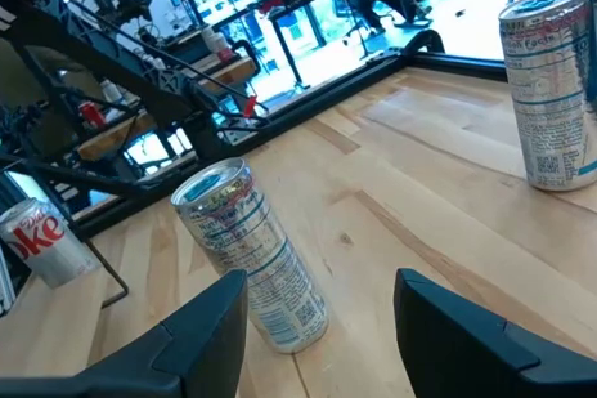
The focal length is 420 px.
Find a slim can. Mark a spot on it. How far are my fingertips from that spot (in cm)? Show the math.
Where the fingertips would meet: at (333, 294), depth ≈ 10.9 cm
Slim can: at (37, 236), depth ≈ 49.0 cm
Ahead = object depth - fingertip depth = 49.0 - 10.9 = 38.1 cm
Right of the fingertips ≈ -30.9 cm
Down from the fingertips ≈ -0.2 cm
Distance = √(ahead² + right² + down²) = √(38.1² + (-30.9)² + (-0.2)²) = 49.1 cm
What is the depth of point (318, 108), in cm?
72.1
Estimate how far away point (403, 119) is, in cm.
55.4
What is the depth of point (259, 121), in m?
0.747
